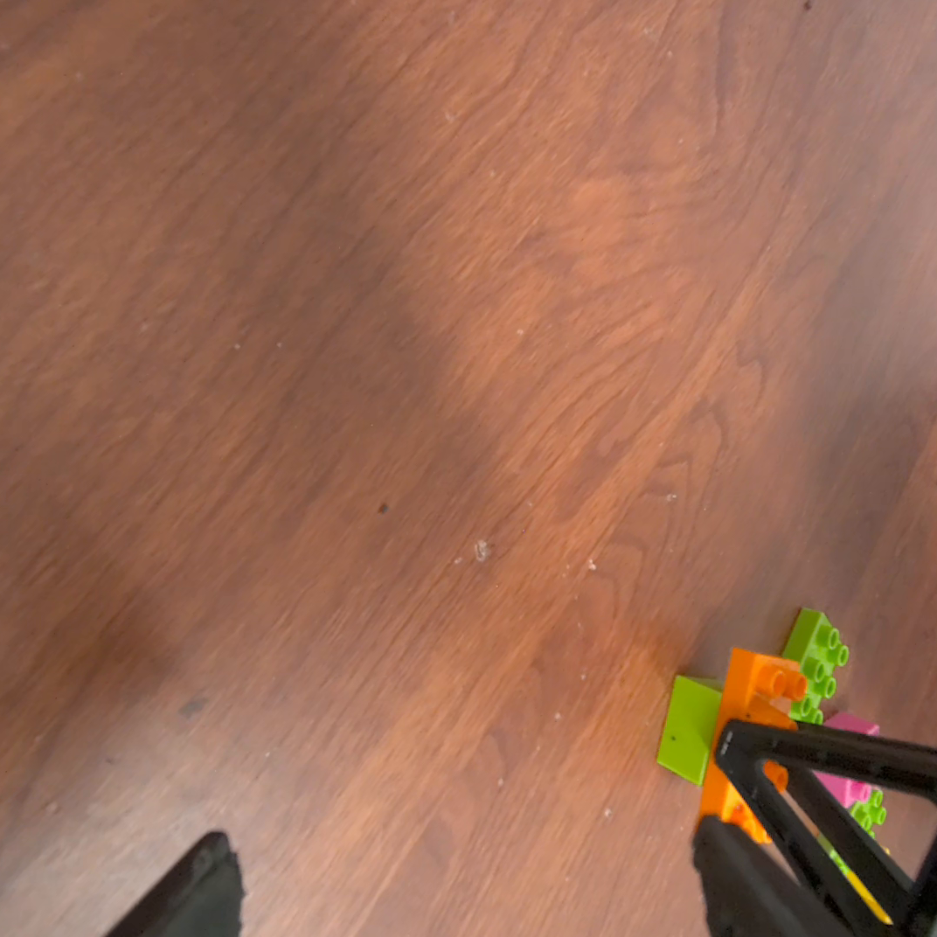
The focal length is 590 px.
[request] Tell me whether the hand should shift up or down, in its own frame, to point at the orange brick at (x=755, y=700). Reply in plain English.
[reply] Move the gripper down.
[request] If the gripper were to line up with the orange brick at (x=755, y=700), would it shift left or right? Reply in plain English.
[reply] Right, no doubt.
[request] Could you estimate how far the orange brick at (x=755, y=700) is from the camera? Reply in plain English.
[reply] Roughly 204 millimeters.
